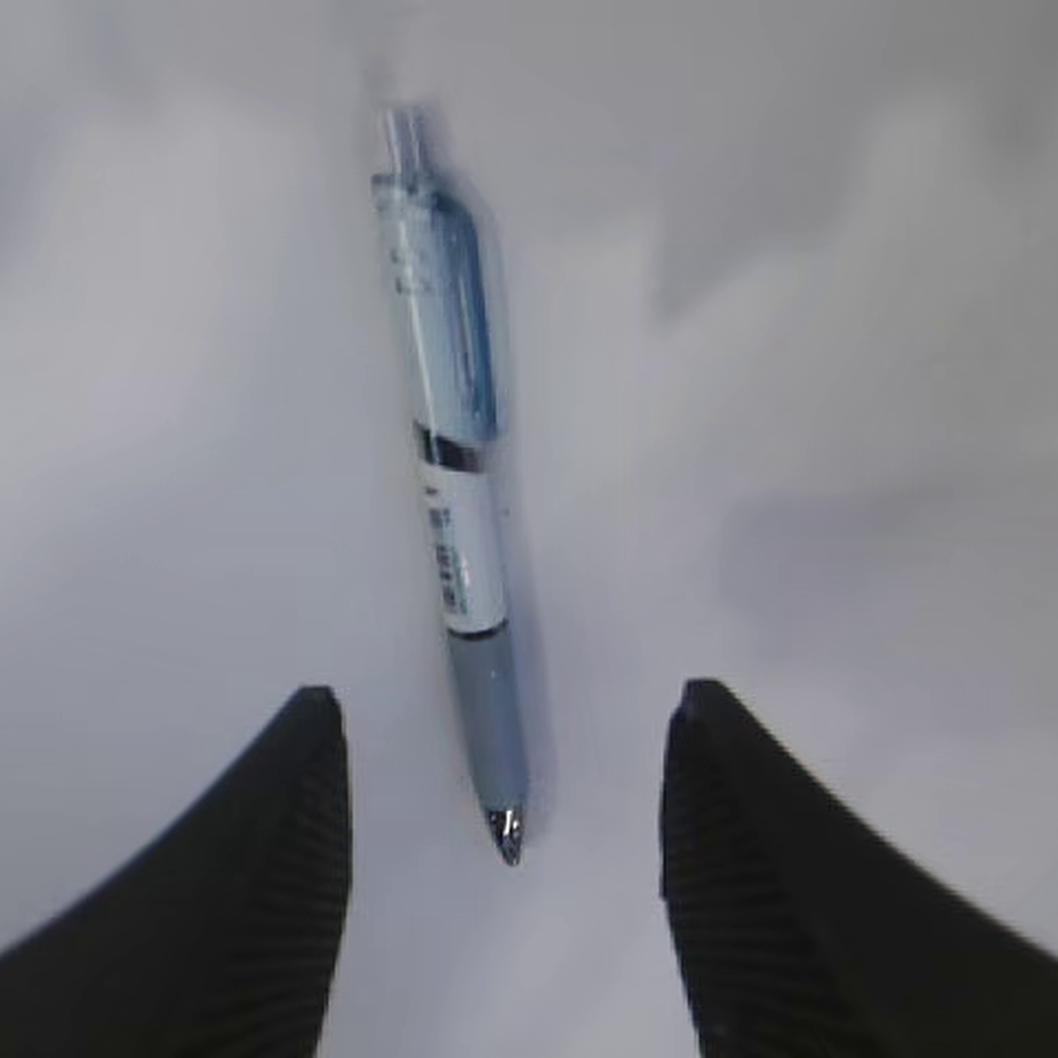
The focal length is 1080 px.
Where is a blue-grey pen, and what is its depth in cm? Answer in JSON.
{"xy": [428, 230], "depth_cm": 18.3}
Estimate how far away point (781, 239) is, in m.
0.190
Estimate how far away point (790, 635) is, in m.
0.214
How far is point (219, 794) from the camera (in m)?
0.093
